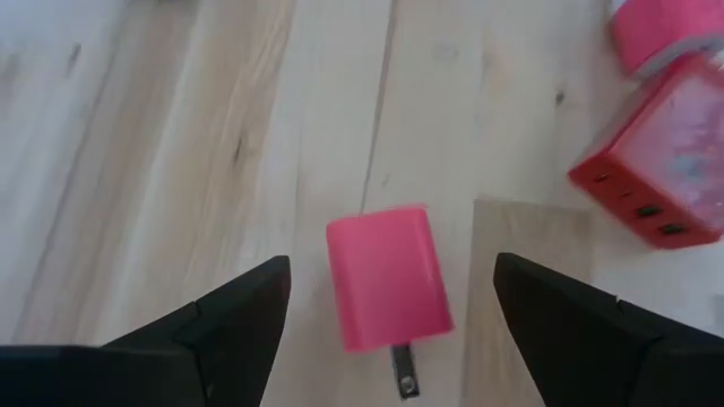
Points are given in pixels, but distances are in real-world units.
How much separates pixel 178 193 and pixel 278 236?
4.7 cm

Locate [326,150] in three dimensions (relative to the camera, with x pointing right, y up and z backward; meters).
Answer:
(-0.016, 0.024, -0.155)

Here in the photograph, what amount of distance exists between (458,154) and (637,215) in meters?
0.071

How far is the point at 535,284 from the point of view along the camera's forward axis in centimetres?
8.6

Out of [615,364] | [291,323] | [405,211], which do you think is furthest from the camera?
[291,323]

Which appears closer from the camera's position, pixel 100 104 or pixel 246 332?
pixel 246 332

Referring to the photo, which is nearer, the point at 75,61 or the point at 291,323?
the point at 291,323

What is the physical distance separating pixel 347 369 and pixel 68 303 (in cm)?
11.1

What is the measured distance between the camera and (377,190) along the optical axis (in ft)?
0.495

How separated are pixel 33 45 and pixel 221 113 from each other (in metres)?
0.099

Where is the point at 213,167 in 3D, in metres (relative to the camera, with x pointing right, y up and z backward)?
(-0.064, 0.017, -0.154)

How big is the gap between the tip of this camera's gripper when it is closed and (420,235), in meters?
0.013

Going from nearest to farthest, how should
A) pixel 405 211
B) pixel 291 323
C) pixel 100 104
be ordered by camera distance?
pixel 405 211
pixel 291 323
pixel 100 104

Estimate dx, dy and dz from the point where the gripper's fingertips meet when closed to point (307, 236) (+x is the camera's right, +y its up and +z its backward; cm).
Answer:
(-3.3, 0.7, -3.7)

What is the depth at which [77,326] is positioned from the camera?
138 mm

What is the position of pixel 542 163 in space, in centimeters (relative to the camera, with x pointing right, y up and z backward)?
(7.5, 1.9, -15.3)

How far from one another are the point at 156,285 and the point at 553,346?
0.451 feet

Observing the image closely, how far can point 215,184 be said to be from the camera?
15.2 centimetres

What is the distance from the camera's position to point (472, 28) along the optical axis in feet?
0.558

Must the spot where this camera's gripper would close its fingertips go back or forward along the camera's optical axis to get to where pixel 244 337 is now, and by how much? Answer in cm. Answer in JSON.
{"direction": "back", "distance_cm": 3.6}

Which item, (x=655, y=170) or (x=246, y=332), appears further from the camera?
(x=655, y=170)

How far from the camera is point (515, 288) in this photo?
9.5cm

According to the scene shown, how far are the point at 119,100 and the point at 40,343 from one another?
10.3 cm

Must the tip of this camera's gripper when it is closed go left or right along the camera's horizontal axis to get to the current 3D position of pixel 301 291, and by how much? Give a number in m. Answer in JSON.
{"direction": "left", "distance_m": 0.034}

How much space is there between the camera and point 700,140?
126 millimetres

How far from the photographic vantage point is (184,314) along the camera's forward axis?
67 millimetres

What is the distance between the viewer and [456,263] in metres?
0.143
